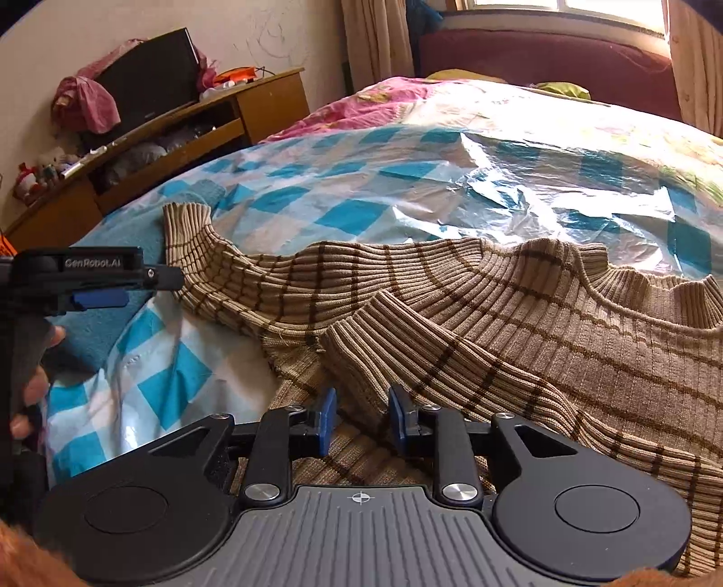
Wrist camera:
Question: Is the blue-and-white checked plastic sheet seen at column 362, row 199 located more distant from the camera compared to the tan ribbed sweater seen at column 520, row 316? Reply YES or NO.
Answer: YES.

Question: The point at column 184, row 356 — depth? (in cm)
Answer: 23 cm.

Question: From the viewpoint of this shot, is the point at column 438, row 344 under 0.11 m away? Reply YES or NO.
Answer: NO.

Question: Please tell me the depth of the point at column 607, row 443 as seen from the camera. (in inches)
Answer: 5 in.

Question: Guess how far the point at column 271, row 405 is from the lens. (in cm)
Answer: 18 cm.

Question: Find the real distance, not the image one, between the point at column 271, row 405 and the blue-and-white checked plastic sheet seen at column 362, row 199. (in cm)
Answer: 24 cm.

